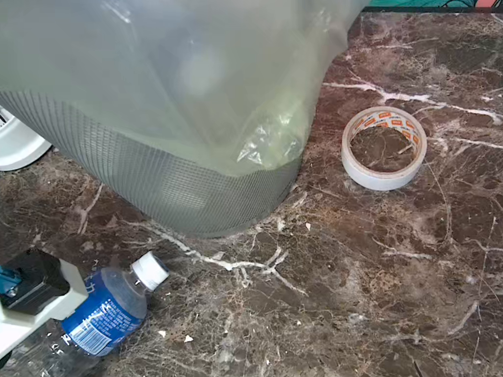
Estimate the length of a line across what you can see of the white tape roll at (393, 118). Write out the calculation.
Real size ≈ 9.7 cm
Opposite edges: (381, 190), (386, 107)
Size in pixels = sqrt((386 - 381)^2 + (190 - 107)^2) = 83 px
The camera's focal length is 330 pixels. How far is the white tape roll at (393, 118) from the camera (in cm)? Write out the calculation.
Depth = focal length * real size / size in pixels = 330 * 9.7 / 83 = 38.6 cm
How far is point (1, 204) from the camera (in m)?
0.415
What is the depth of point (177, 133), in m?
0.166
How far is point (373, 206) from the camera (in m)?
0.364
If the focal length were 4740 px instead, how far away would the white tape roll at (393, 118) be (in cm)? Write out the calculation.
Depth = focal length * real size / size in pixels = 4740 * 9.7 / 83 = 554.0 cm
